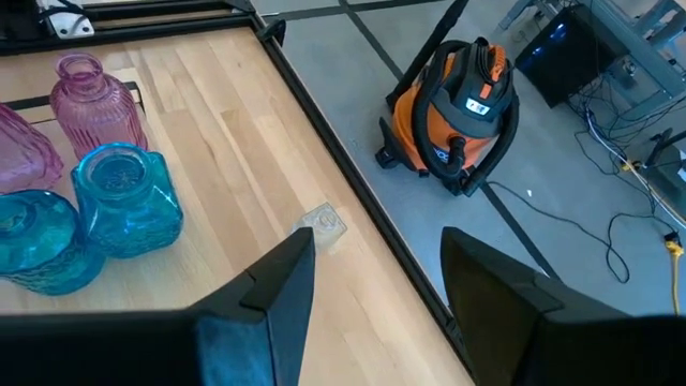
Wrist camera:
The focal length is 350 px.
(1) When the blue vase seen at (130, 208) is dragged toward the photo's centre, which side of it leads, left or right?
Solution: right
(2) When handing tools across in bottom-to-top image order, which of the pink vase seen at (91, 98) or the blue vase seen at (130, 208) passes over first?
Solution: the blue vase
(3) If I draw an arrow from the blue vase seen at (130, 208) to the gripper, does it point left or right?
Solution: right
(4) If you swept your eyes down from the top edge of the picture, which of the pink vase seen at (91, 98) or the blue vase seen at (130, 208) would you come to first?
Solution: the pink vase
